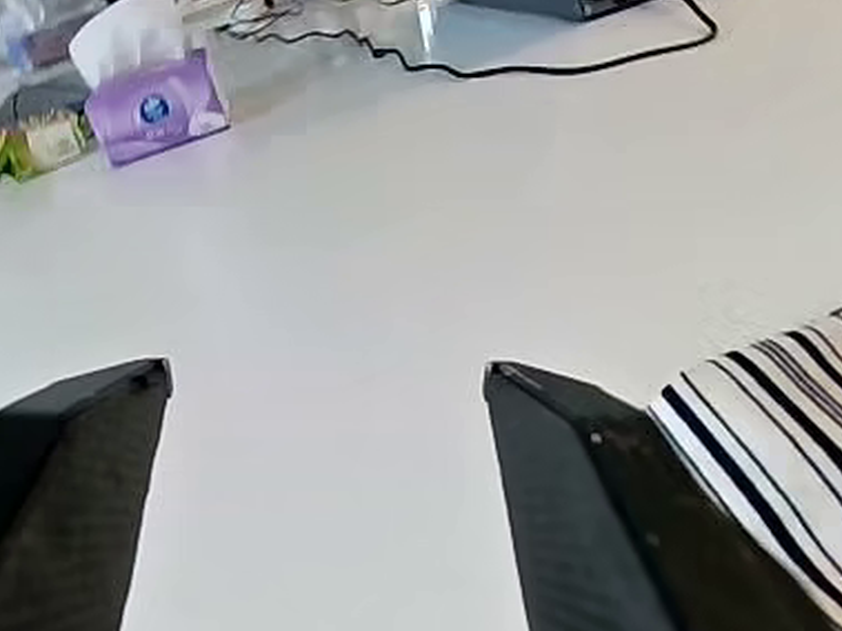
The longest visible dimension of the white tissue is 0.106 metres.
